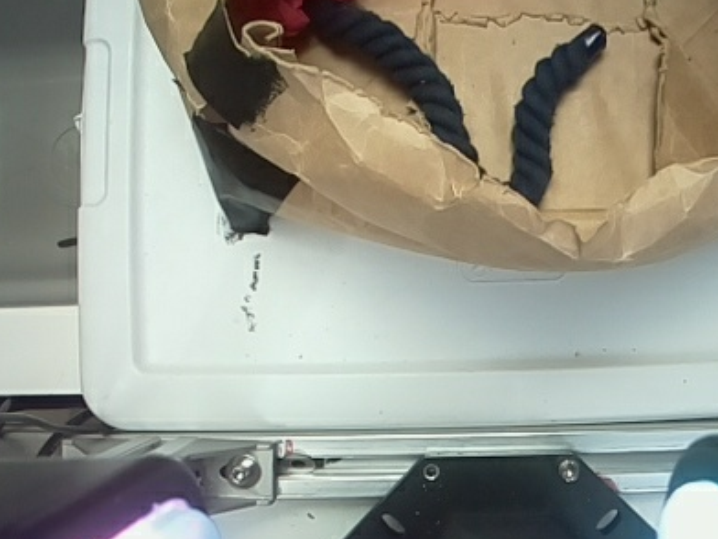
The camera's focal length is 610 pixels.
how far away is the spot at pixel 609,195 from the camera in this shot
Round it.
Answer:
It's about 26 centimetres away.
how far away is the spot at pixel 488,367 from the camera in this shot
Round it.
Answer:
It's about 27 centimetres away.
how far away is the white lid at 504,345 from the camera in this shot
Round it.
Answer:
It's about 27 centimetres away.
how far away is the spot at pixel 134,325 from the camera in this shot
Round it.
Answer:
It's about 29 centimetres away.
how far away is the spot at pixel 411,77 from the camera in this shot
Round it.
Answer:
It's about 26 centimetres away.
